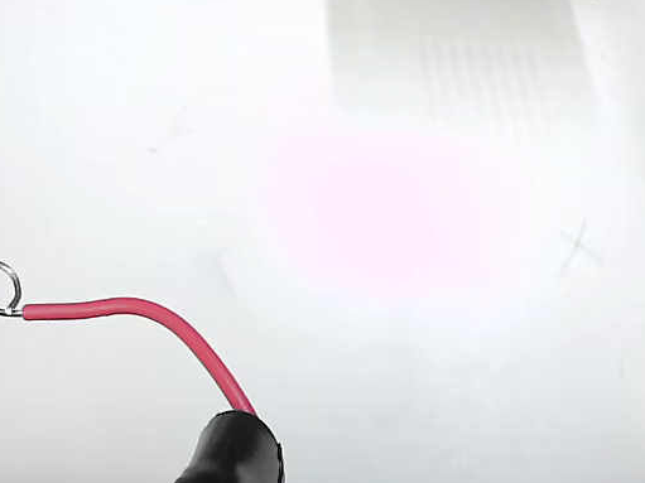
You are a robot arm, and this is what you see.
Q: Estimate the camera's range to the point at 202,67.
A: roughly 27.7 cm
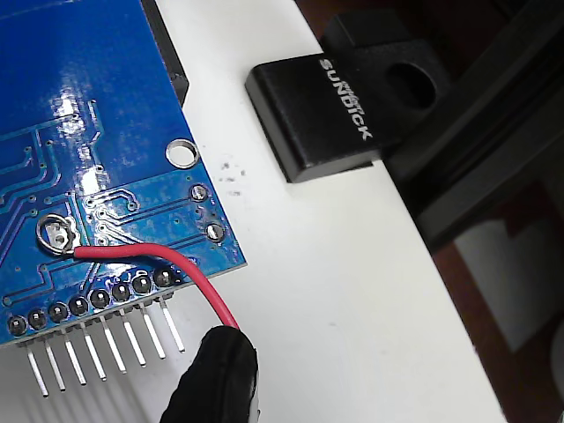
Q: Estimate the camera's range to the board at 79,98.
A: roughly 13.9 cm
